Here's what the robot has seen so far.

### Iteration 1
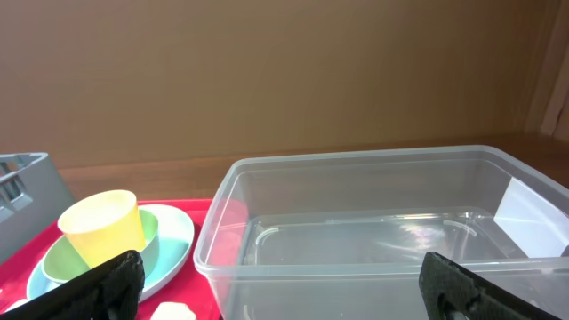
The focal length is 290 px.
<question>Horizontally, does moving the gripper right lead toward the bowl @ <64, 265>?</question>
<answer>no</answer>
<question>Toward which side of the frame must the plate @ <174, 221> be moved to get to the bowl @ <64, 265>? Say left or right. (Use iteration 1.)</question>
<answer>left</answer>
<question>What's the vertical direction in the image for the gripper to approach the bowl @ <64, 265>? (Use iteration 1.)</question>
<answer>down</answer>

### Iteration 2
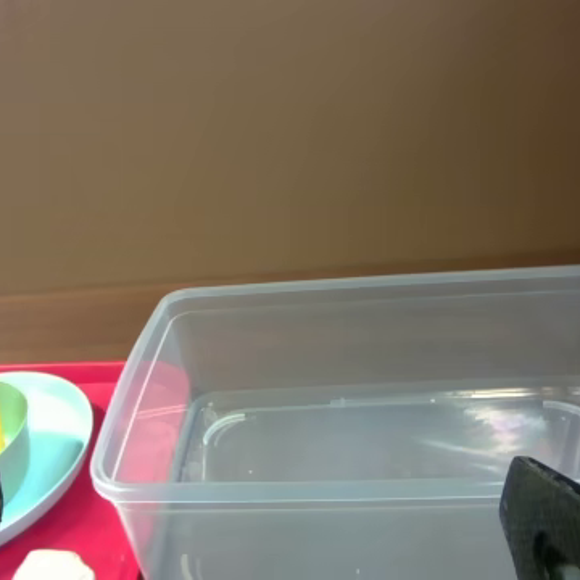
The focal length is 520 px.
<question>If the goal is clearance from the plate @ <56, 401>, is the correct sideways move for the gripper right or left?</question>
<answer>right</answer>
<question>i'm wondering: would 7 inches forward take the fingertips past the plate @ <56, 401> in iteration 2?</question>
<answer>no</answer>
